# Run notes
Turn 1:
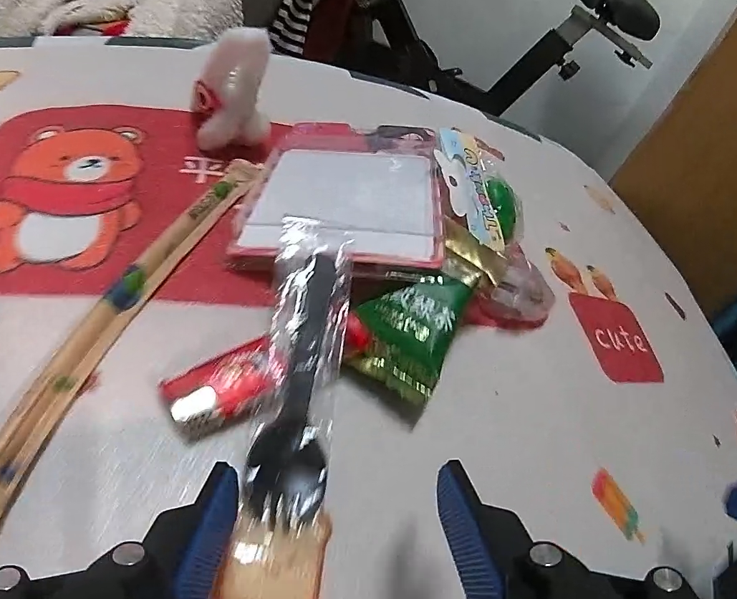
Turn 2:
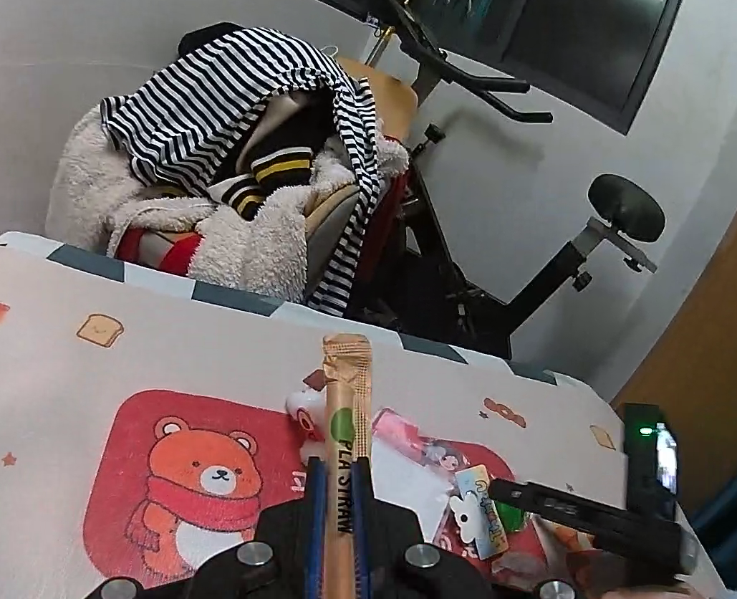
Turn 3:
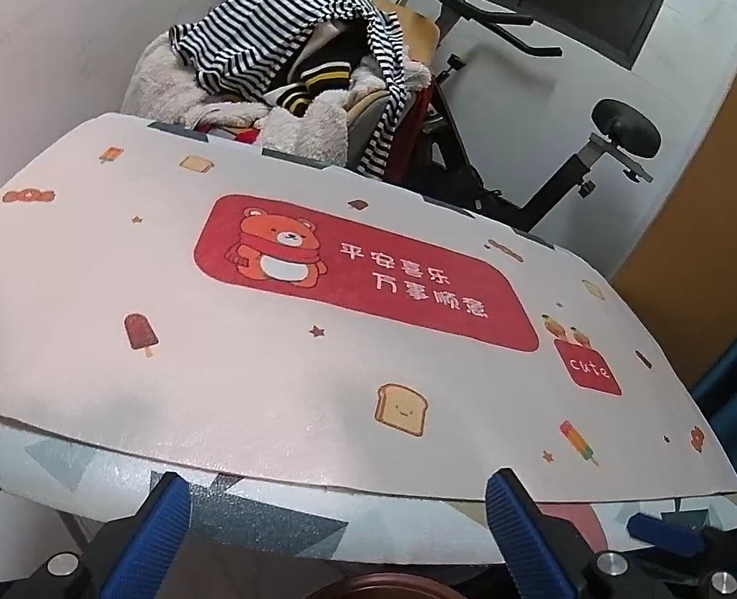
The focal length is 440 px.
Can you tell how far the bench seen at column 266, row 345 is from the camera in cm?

32.6

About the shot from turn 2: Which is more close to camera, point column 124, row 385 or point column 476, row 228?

point column 124, row 385

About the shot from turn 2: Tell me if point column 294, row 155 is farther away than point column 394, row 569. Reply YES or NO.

YES

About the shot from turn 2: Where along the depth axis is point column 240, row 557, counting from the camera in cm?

7.1

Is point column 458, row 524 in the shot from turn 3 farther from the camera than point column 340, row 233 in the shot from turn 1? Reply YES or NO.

YES

